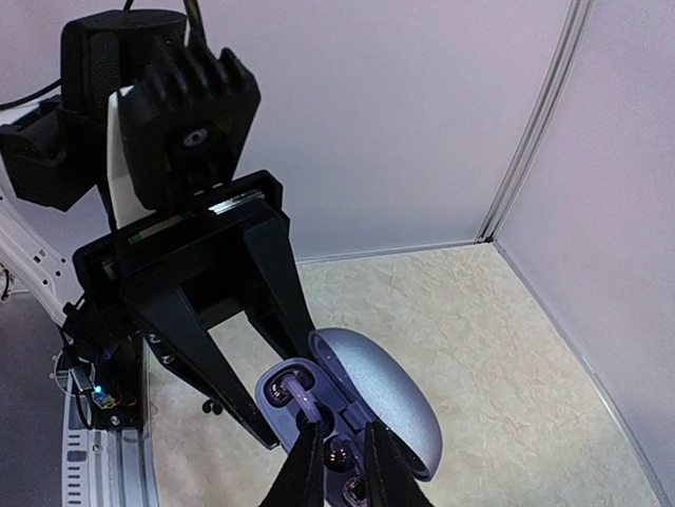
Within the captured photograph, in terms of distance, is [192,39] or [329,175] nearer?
[192,39]

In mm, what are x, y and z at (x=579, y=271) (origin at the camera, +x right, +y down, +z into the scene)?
(462, 38, 584)

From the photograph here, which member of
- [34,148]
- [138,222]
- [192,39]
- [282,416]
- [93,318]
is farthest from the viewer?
[93,318]

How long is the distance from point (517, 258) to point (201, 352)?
0.771 m

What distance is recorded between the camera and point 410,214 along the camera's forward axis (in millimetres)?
713

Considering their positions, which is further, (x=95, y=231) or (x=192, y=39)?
(x=95, y=231)

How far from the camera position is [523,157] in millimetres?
673

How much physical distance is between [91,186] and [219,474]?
34.1 cm

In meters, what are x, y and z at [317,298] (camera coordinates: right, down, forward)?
(-0.034, 0.075, 0.581)

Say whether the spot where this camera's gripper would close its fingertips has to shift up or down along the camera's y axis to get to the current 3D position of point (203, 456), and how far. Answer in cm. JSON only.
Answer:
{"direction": "down", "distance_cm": 19.2}

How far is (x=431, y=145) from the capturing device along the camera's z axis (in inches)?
24.06

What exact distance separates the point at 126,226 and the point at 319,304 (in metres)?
0.453

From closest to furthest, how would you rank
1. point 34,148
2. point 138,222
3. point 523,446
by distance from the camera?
point 138,222, point 34,148, point 523,446

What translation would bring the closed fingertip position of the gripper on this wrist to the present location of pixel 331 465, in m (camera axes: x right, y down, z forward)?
(-0.003, 0.014, 0.007)

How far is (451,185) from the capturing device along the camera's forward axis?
2.273ft

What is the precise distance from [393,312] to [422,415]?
0.494 metres

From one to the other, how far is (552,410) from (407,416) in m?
0.535

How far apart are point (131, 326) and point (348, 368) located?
11.0cm

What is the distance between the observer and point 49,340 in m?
0.416

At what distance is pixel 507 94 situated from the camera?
22.68 inches

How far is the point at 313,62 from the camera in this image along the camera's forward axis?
1.479 ft

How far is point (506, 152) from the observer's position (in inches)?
26.63

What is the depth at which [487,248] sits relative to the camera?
2.488ft

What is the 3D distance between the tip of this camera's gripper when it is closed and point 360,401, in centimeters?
1.3

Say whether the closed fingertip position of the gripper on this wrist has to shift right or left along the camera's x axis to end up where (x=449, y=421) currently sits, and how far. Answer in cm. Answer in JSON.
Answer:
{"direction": "right", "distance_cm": 15.3}

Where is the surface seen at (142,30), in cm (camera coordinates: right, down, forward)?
(-9.6, -10.9, 13.5)

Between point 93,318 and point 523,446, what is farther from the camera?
point 523,446
